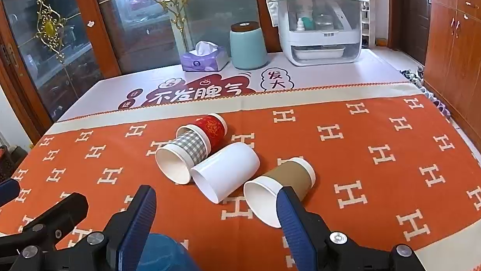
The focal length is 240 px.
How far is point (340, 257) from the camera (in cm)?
6.4
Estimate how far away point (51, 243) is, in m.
0.091
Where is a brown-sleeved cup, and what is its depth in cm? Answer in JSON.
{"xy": [295, 173], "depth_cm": 29.6}
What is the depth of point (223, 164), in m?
0.340
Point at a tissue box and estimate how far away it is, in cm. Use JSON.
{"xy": [213, 62], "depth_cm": 73.3}
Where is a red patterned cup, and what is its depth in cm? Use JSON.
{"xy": [213, 123], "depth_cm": 42.6}
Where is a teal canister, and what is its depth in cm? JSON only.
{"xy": [247, 44], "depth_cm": 66.5}
